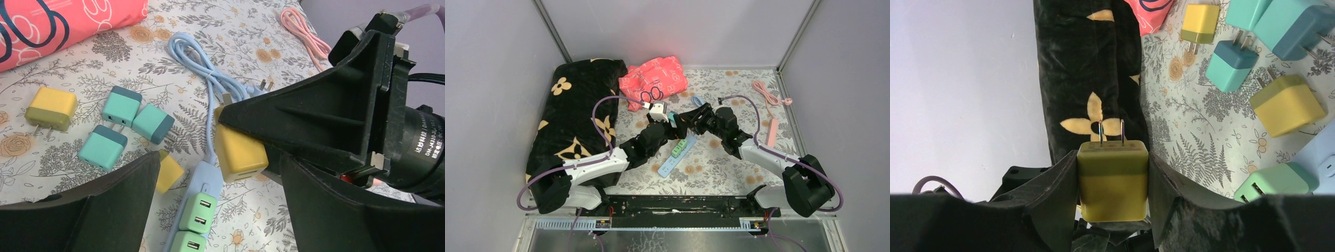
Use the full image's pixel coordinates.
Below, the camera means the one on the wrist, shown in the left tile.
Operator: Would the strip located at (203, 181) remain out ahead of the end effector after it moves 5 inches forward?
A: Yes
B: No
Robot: B
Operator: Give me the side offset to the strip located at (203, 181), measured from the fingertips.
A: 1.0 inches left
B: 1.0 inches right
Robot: A
